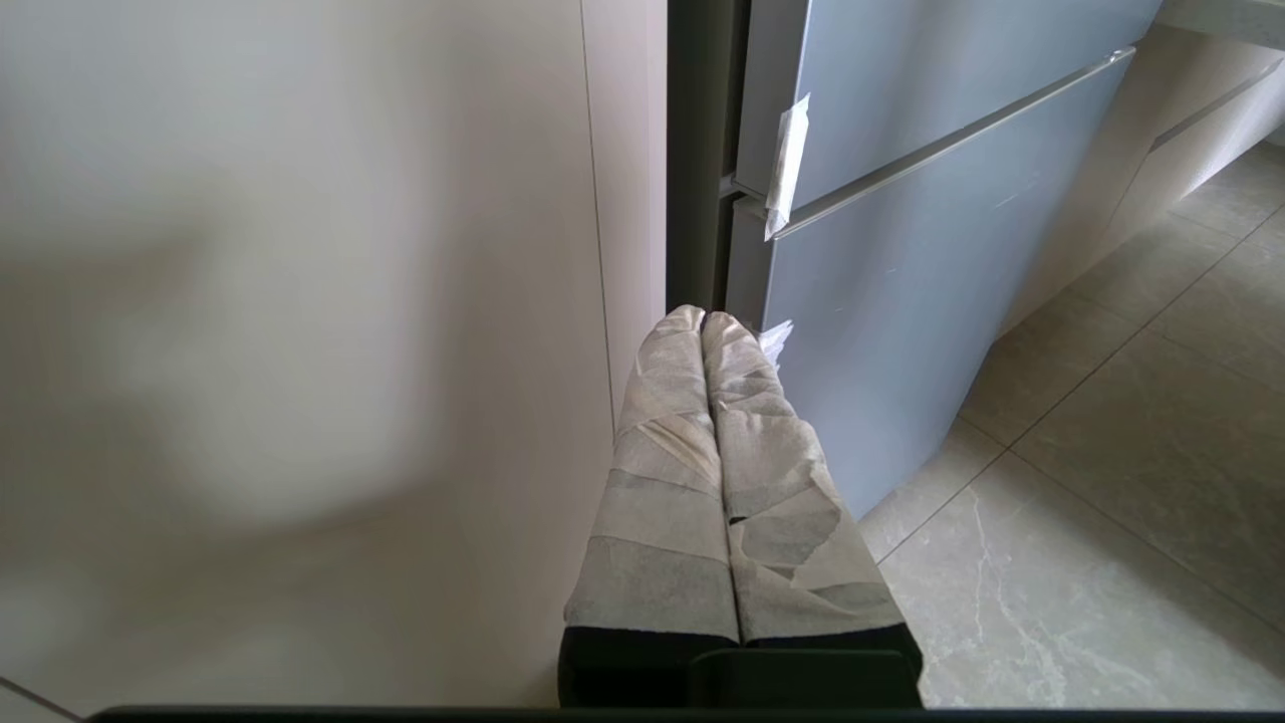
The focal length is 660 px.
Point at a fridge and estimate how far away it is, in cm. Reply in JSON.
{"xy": [903, 331], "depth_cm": 77.9}
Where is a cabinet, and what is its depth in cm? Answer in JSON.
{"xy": [301, 301], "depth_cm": 37.6}
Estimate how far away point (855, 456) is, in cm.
93.6
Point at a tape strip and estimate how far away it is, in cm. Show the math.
Location: (785, 162)
Edge pixels: (774, 237), (798, 100)
Apparent size = sqrt((798 - 774)^2 + (237 - 100)^2) = 139 px
Real size: about 10.3 cm
Depth = focal length * real size / apparent size = 660 * 10.3 / 139 = 48.9 cm
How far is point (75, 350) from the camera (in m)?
0.32
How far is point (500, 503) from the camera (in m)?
0.61
